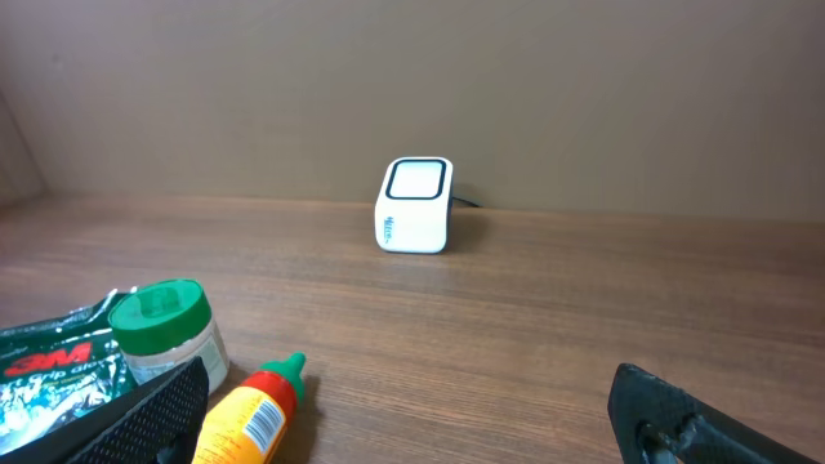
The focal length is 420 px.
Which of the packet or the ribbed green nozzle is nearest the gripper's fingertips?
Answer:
the ribbed green nozzle
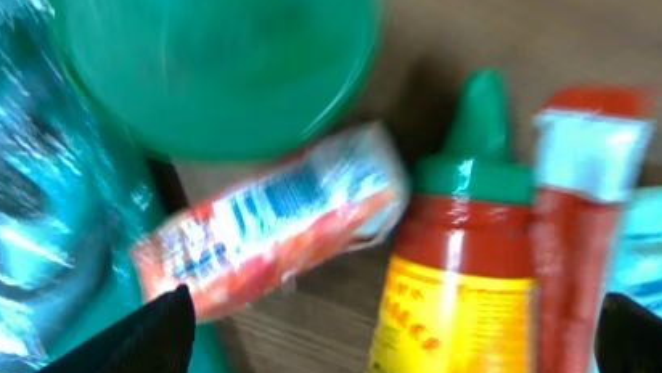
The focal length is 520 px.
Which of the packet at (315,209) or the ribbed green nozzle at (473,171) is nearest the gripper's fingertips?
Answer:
the packet
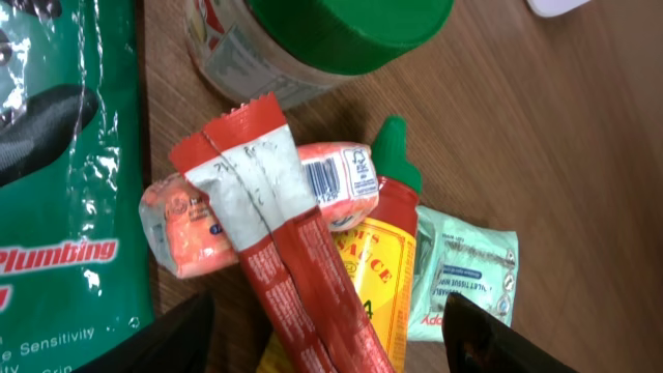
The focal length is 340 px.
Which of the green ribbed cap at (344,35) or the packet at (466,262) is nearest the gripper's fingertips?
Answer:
the green ribbed cap
